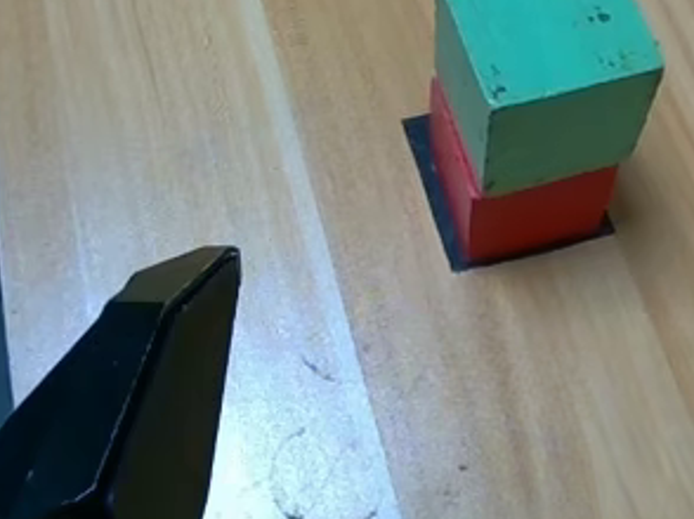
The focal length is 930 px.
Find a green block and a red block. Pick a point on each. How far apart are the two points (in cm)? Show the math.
Green block: pixel (546, 50), depth ≈ 20.5 cm
Red block: pixel (558, 213), depth ≈ 24.9 cm
Offset in the image plane ≈ 3.6 cm
Depth offset = 24.9 − 20.5 = 4.4 cm
Total distance = √(offset in the image plane² + depth offset²) = √(3.6² + 4.4²) = 5.7 cm
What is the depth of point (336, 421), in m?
0.24
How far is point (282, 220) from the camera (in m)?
0.27
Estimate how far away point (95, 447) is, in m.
0.08
